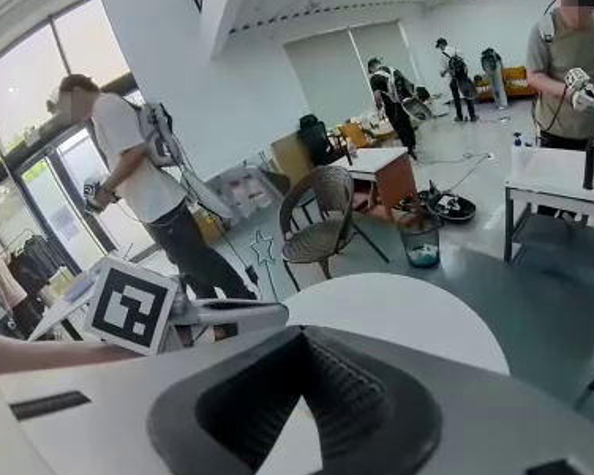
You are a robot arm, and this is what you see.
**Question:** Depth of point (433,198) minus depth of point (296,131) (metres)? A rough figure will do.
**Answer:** -1.9 metres

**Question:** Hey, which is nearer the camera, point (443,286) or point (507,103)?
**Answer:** point (443,286)

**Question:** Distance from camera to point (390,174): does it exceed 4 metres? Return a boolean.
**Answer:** false

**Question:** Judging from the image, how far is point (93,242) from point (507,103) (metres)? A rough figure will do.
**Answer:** 8.5 metres

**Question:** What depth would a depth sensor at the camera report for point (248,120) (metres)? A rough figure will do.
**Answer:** 3.6 metres

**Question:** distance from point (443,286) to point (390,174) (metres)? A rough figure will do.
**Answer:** 0.9 metres

